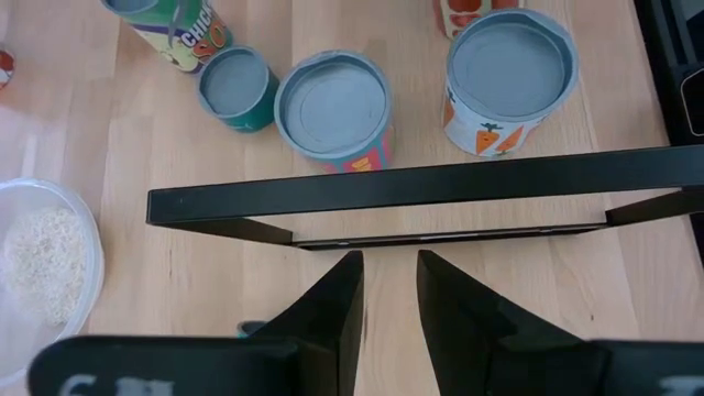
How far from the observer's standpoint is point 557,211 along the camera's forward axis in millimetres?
221

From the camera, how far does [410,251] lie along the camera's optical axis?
0.274 meters

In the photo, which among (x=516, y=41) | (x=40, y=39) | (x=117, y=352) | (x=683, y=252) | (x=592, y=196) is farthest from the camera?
(x=40, y=39)

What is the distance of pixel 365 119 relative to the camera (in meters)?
0.199

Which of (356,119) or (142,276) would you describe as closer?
(356,119)

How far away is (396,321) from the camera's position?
0.871 ft

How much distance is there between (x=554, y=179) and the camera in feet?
0.314

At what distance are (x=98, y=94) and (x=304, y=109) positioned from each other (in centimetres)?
27.7

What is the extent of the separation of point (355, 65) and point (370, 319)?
0.589ft

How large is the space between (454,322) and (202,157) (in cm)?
29.8

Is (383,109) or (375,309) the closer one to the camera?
(383,109)

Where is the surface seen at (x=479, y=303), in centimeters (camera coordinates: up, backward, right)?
(-2.0, -7.1, 2.5)

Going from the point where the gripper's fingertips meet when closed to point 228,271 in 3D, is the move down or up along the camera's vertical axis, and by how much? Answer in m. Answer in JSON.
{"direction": "down", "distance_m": 0.039}

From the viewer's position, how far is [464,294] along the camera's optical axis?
0.247ft

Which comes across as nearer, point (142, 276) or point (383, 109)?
point (383, 109)

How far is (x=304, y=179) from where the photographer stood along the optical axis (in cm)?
10.7

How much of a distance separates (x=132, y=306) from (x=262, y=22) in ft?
0.923

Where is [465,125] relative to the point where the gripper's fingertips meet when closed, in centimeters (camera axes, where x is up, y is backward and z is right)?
(6.3, -9.6, 5.4)

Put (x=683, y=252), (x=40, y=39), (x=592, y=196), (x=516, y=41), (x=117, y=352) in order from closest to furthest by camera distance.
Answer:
(x=117, y=352)
(x=516, y=41)
(x=592, y=196)
(x=683, y=252)
(x=40, y=39)

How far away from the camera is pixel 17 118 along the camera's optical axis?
0.362 meters

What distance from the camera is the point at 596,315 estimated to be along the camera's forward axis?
0.247 meters

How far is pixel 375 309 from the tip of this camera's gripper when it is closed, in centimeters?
17.2

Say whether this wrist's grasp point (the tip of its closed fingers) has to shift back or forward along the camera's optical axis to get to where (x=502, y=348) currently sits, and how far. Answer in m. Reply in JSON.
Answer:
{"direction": "back", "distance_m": 0.054}

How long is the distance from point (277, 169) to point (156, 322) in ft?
0.533

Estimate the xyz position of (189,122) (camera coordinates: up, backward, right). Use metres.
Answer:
(0.073, -0.328, -0.153)

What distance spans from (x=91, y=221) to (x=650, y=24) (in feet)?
1.556

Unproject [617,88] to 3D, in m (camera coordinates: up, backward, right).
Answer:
(0.090, -0.280, 0.208)
